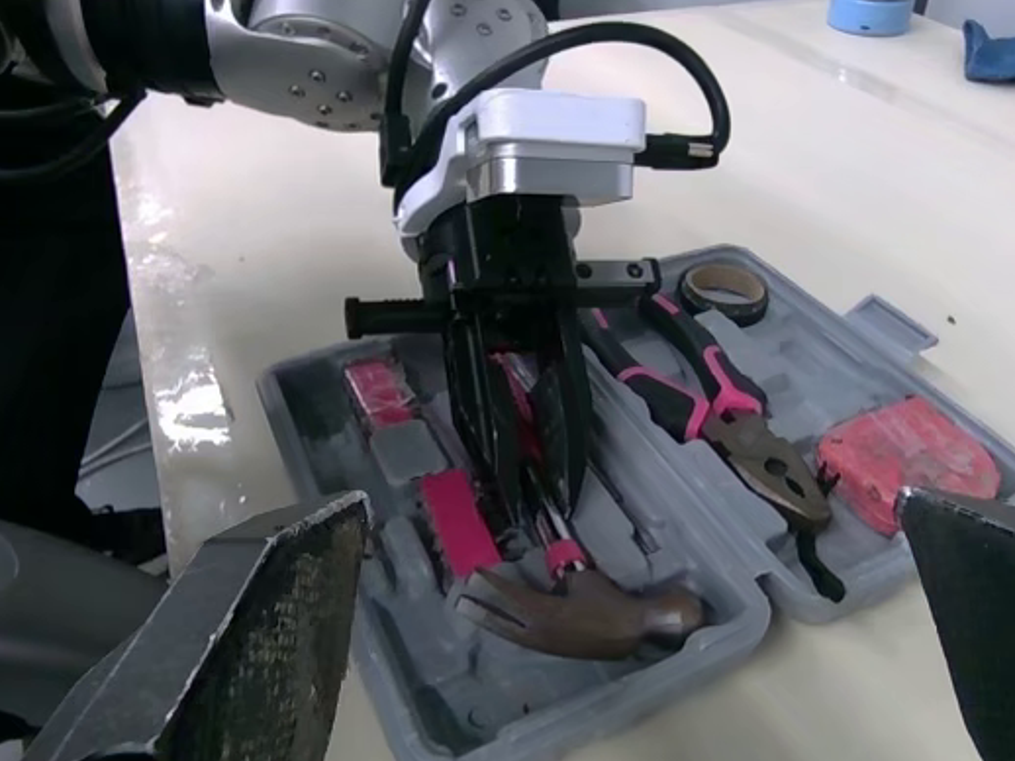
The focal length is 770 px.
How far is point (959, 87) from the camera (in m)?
0.651
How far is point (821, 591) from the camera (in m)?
0.244
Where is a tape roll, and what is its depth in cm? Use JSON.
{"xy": [729, 287], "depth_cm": 36.7}
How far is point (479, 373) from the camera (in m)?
0.264
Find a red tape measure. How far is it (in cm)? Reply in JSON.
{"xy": [906, 452], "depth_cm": 28.2}
